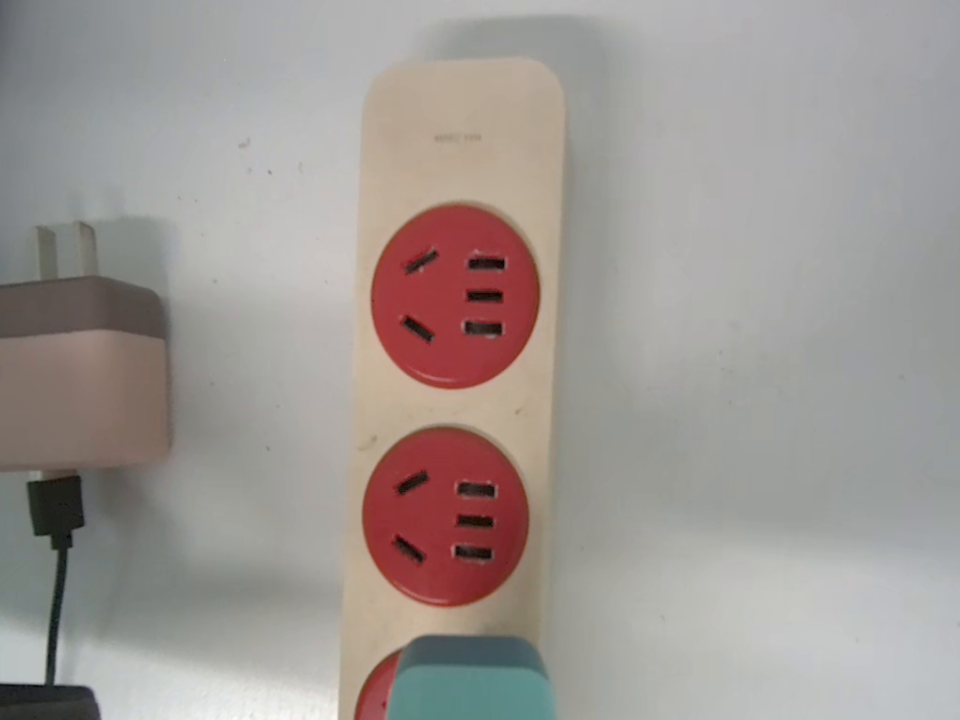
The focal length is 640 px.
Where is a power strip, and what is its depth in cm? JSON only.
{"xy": [459, 217], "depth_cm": 13.7}
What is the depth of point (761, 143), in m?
0.154
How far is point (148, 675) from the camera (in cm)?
18.6
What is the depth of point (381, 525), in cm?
14.2
